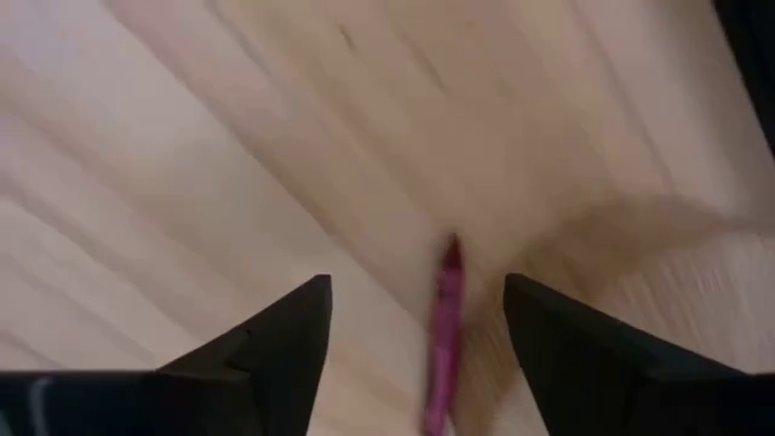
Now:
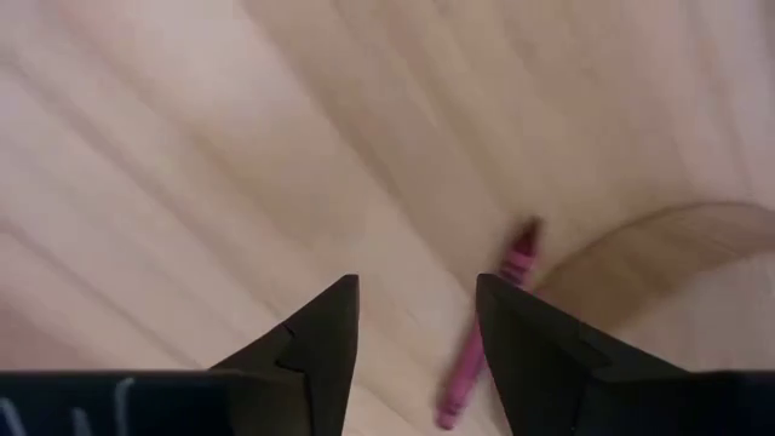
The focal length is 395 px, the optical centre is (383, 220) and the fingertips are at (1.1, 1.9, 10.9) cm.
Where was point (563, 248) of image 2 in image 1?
[495, 260]
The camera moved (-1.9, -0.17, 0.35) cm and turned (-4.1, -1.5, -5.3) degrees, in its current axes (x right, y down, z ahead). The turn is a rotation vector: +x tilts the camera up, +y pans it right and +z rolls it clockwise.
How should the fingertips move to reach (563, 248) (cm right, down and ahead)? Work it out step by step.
Match in image 1: (495, 260)
Lens distortion: small
Corrected for the turn = (495, 260) rotated by (4.1, 1.5, 5.3) degrees = (503, 242)
Parallax in x = 503 - 563 = -60 px
Pixels from centre = 503 - 383 = 120 px
Depth = (focal length * move right - pixels from centre * move ahead) / parallax = (395 * (-1.9) - 120 * 0.35) / (-60) = (-750.5 - 42) / (-60) = -792.5 / (-60) = 13.2 cm
Right of the camera = (x - centre x) * depth / focal length = (563 - 383) * 13.2 / 395 = 6.0 cm
Down from the camera = (y - centre y) * depth / focal length = (248 - 220) * 13.2 / 395 = 0.9 cm
From the fingertips = (right, down, depth) - fingertips = (6.0, 0.9, 13.2) - (1.1, 1.9, 10.9) = (4.9, -1.0, 2.3) cm
Between the fingers? no
